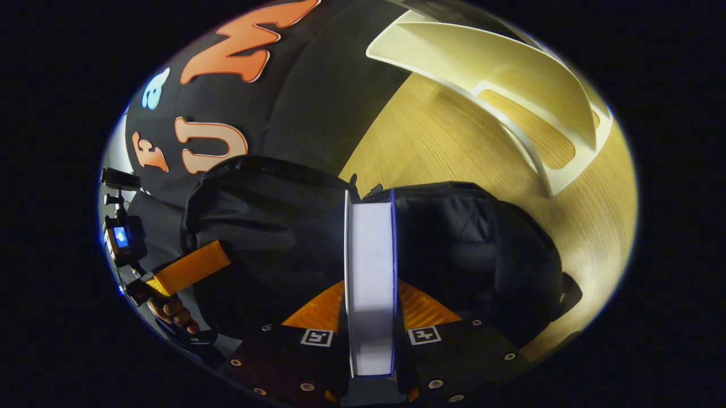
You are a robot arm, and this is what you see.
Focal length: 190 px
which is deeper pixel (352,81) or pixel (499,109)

Between pixel (352,81) and pixel (499,109), the more distant from the lens is pixel (352,81).

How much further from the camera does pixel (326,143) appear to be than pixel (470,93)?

The depth offset of pixel (326,143) relative to pixel (470,93) is 40.6cm.

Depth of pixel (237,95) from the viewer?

Relative to the camera, pixel (237,95) sits at a depth of 31.1cm.

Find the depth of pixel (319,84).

The camera is separated from pixel (319,84) by 37.3cm.

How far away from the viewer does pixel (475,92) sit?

The picture puts pixel (475,92) at a depth of 18.7cm.

